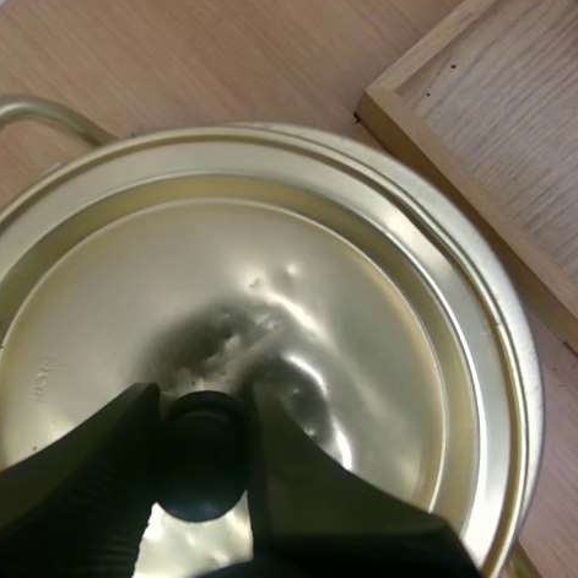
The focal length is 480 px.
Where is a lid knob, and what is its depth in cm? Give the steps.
Pixel: (204, 463)
Opposite edges: (200, 392), (200, 522)
Apparent span = 522 - 392 = 130 px
Actual span ≈ 3.0 cm
Distance = focal length × actual span / apparent span = 480 × 3.0 / 130 = 11.1 cm
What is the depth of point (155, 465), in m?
0.115
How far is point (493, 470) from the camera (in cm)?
13.2
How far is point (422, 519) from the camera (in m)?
0.059
